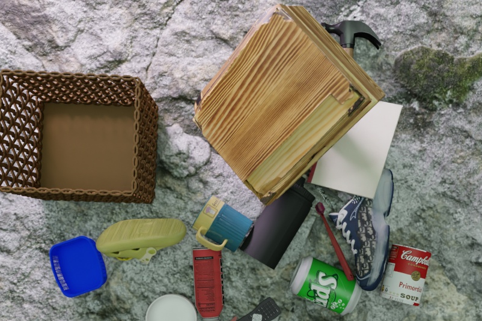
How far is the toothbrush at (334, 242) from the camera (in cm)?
117.4
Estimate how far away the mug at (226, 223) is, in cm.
115.4
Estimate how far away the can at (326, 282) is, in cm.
117.2
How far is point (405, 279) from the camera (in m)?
1.141
